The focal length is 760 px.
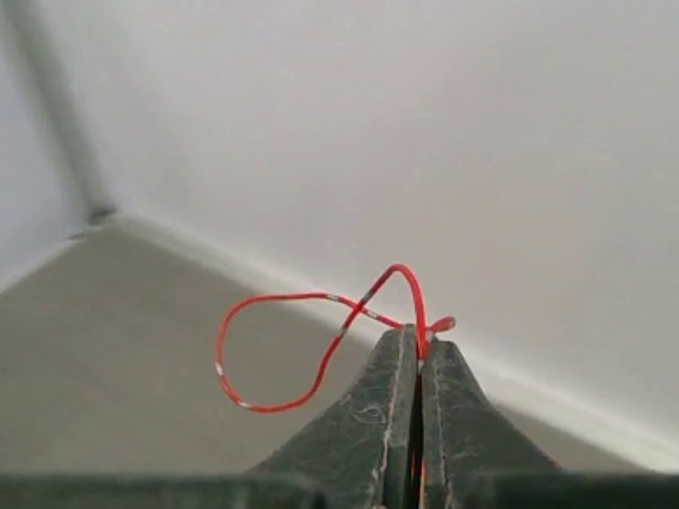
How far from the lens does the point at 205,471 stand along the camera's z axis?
62.0 cm

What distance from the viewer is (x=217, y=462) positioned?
0.625 metres

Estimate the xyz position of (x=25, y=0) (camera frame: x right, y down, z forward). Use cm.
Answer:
(-31.1, -25.4, 80.3)

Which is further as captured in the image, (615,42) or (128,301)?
(128,301)

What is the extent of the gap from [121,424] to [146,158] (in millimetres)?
303

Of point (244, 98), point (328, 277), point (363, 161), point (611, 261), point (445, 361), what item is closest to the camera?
point (445, 361)

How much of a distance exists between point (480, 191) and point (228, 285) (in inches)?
13.17

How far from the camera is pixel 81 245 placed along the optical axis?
2.908 feet

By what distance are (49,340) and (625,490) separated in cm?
79.5

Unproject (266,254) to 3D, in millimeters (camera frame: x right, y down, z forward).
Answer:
(-72, 0, 794)

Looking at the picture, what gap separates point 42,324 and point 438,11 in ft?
1.682

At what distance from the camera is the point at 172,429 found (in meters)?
0.658

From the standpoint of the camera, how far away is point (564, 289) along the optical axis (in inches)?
21.91

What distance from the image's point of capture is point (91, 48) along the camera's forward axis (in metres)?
0.787

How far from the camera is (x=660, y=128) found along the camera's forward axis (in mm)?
437

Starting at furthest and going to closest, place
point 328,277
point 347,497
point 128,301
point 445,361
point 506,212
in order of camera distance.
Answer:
point 128,301 → point 328,277 → point 506,212 → point 445,361 → point 347,497

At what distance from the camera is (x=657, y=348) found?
53.0 centimetres

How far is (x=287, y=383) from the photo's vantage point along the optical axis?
0.680 meters

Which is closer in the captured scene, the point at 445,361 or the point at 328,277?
the point at 445,361

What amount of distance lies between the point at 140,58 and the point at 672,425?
0.576 metres

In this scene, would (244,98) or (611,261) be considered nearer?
(611,261)

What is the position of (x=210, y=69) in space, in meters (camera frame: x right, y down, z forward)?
(-0.110, -0.162, 0.683)

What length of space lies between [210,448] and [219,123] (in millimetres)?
293
